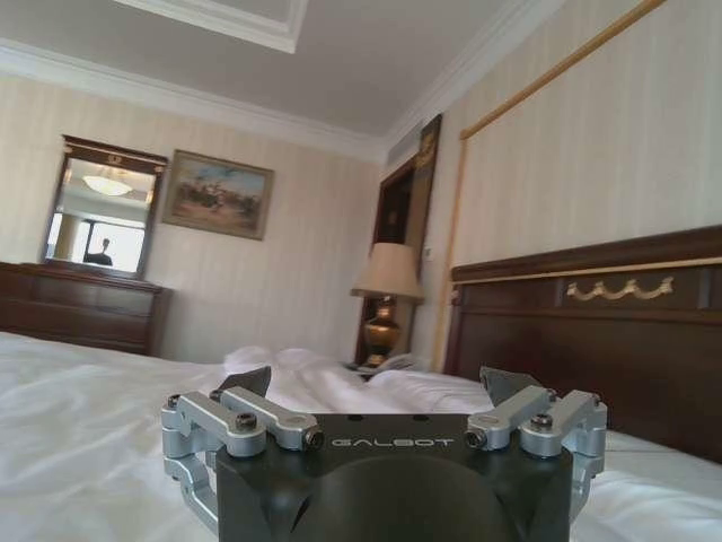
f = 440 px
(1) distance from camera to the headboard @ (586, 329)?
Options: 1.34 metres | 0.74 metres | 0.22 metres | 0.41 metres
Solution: 1.34 metres
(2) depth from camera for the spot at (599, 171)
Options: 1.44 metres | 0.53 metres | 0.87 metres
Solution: 1.44 metres
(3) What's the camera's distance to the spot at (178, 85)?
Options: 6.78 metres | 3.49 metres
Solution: 3.49 metres
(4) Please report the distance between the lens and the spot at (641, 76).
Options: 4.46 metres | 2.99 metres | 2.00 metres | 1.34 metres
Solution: 1.34 metres
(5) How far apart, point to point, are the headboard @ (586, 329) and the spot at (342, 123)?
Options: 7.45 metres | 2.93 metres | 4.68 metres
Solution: 2.93 metres
